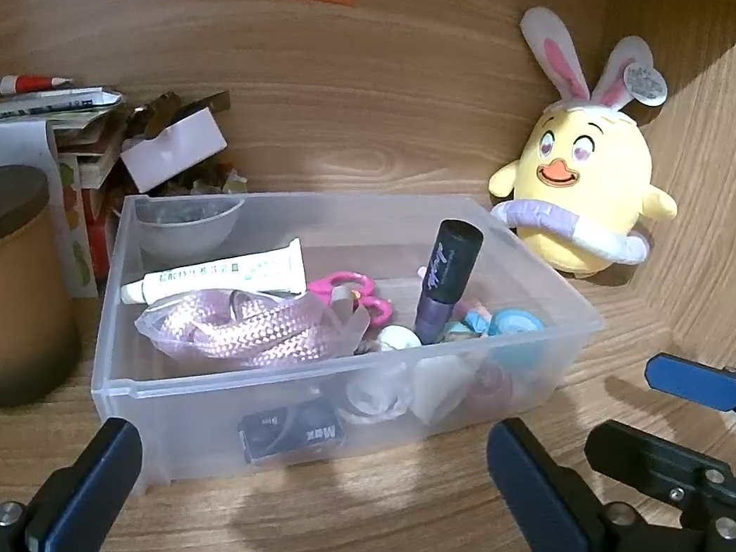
Measured across, the black cap located at column 457, row 244 comes to 0.024 meters.
The camera's distance to the white tube comes out to 0.181 meters.
In real life, the black cap located at column 457, row 244 is about 0.048 meters long.
